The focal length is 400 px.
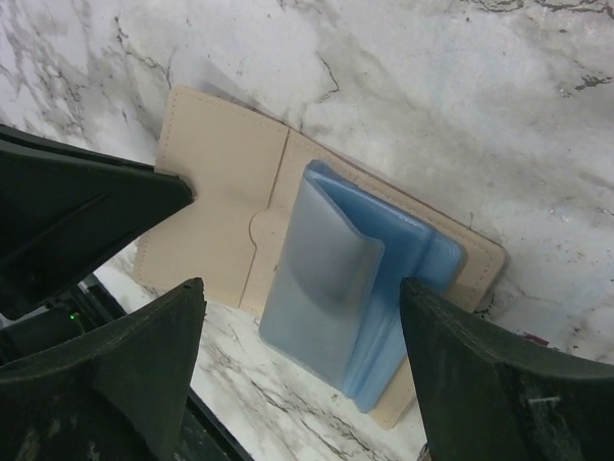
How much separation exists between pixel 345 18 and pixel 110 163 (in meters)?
0.12

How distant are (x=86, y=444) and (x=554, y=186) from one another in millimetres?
136

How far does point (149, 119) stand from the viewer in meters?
0.24

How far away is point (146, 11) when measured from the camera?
0.21m

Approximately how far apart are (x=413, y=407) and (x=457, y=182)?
4.11 inches

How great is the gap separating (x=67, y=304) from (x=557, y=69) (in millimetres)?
421

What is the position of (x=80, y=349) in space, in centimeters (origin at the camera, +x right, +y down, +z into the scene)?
(-4.8, 2.5, 8.4)

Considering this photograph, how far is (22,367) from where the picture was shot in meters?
0.07

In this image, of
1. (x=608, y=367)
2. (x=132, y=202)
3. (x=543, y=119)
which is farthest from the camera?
(x=132, y=202)

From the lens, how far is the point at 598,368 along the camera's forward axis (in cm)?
6.3

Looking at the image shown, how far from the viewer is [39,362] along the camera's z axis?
0.08 m

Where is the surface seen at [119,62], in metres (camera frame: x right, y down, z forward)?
(-0.113, -0.101, 0.243)

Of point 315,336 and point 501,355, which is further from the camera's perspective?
point 315,336

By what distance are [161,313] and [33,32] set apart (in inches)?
12.09

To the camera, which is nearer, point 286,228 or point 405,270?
point 405,270

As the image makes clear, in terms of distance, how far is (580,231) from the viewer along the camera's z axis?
0.12 m

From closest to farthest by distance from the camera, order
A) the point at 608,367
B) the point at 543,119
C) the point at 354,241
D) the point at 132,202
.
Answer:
the point at 608,367
the point at 543,119
the point at 354,241
the point at 132,202

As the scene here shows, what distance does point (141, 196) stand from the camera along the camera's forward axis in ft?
0.58

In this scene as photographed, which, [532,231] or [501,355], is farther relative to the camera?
[532,231]

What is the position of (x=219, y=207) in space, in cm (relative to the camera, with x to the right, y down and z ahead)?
(-4.2, -1.1, 19.6)

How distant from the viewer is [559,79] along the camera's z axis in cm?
11.1

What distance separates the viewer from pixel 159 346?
0.11 meters

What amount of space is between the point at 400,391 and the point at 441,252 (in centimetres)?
7.4
